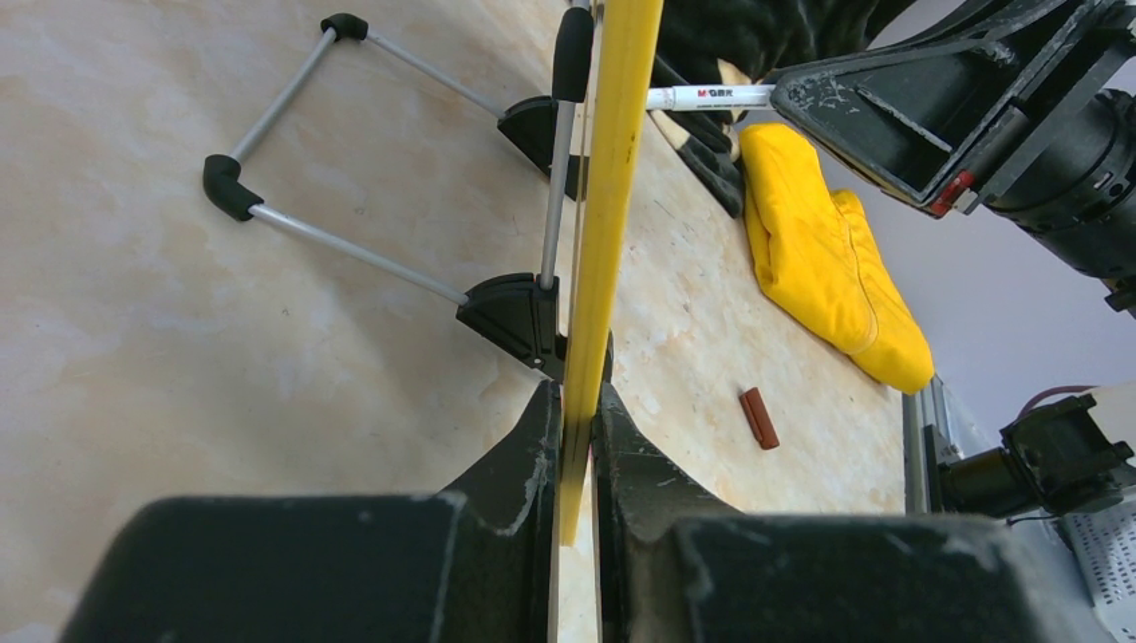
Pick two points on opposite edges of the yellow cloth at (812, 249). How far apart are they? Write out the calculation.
True size ~ 29.3 cm
Edges: (754, 126), (872, 375)
Size in the image = sqrt((872 - 754)**2 + (375 - 126)**2) = 276 px
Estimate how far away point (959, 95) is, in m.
0.240
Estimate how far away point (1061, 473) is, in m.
0.487
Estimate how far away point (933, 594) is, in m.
0.035
